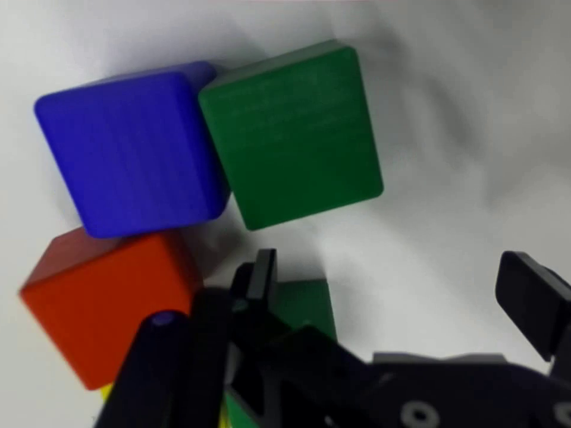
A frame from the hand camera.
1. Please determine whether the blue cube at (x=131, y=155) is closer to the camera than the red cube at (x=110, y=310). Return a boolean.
true
